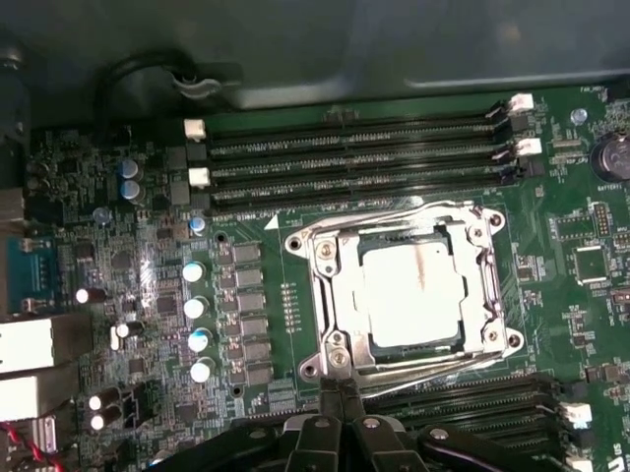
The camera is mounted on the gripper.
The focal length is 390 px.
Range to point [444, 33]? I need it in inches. 5.6 in
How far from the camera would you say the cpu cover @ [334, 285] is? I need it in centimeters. 16.8 cm
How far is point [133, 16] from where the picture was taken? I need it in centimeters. 11.6 cm
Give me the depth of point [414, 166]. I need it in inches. 7.1 in
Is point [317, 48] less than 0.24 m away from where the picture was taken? yes
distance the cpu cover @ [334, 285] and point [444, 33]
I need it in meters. 0.107 m
